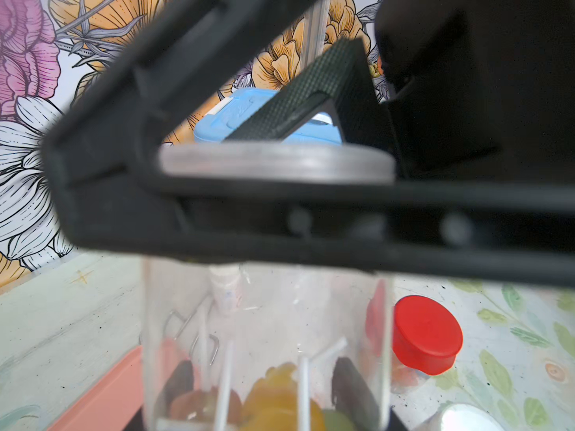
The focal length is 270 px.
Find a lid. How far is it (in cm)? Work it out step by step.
Pixel: (428, 337)
Edges: (412, 367), (437, 302)
Size in the image = √((437 − 412)² + (367 − 302)²) = 70 px
Physical size ≈ 7.1 cm
Depth = focal length × physical size / size in the image = 270 × 7.1 / 70 = 27.4 cm
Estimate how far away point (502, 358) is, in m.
0.36
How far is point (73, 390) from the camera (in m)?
0.32
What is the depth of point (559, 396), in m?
0.32
